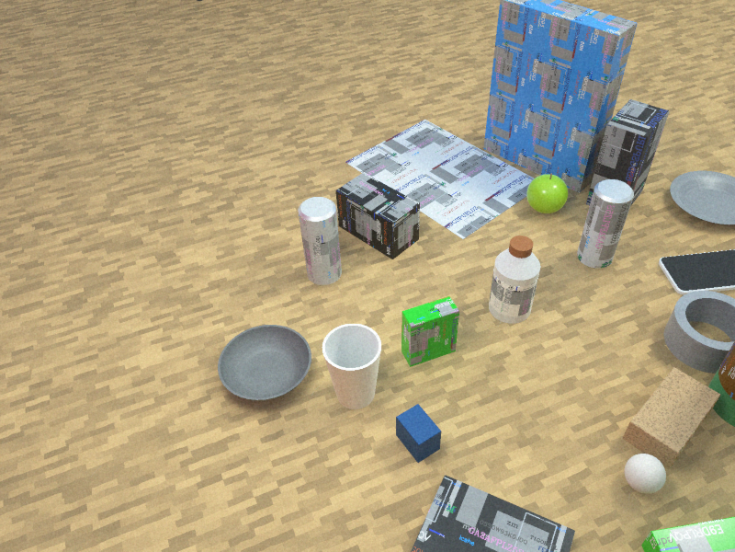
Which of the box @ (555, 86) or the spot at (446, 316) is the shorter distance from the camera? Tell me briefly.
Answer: The spot at (446, 316) sits closer.
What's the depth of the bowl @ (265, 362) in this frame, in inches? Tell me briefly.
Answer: 33.9 in from the camera.
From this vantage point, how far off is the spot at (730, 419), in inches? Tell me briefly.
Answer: Close to 30.4 in.
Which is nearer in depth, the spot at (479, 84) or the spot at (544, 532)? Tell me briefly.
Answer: Going with the spot at (544, 532).
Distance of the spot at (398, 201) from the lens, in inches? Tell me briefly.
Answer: Its depth is about 38.7 in.
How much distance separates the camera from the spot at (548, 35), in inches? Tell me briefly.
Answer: The spot at (548, 35) sits about 38.6 in away.
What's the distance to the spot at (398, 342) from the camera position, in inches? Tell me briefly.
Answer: It's 34.8 in away.
